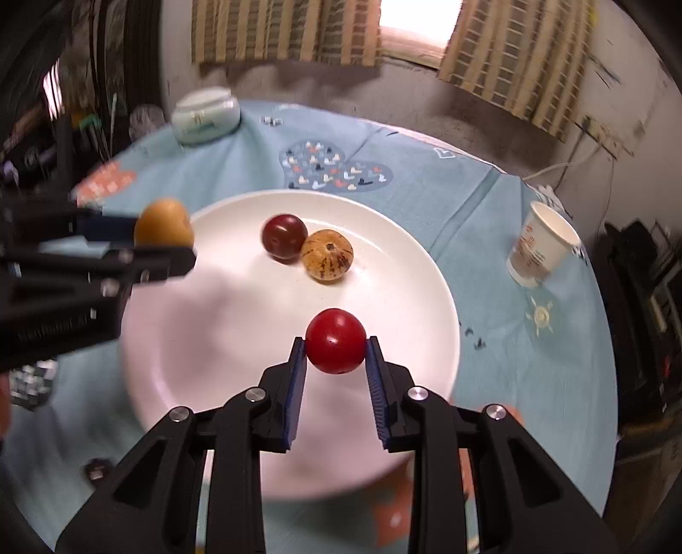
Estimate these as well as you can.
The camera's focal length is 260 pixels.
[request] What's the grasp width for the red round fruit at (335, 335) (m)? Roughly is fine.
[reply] ~0.03 metres
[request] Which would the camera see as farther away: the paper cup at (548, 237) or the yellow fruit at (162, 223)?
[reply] the paper cup
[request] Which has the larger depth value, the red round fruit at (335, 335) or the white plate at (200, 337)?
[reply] the white plate
